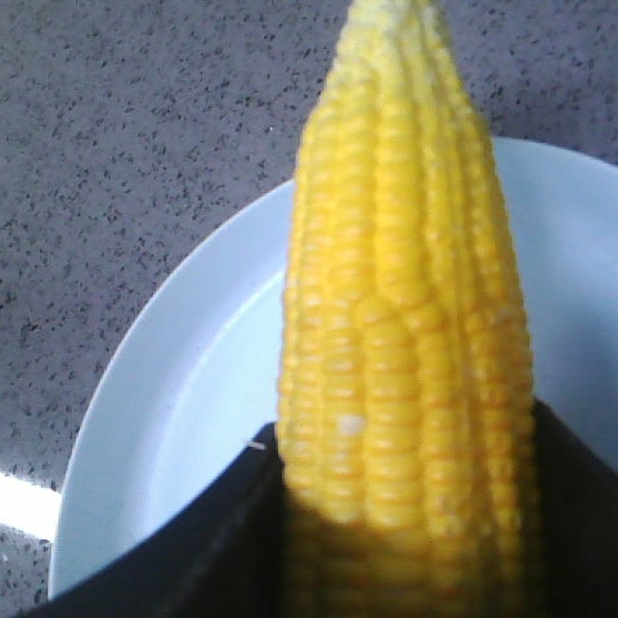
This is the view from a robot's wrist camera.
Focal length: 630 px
Q: If I poke the corn on its right side, will it slide toward the centre of the photo?
A: Yes
Q: Would lifting the corn straight up in the picture leave it on the right side of the image?
A: Yes
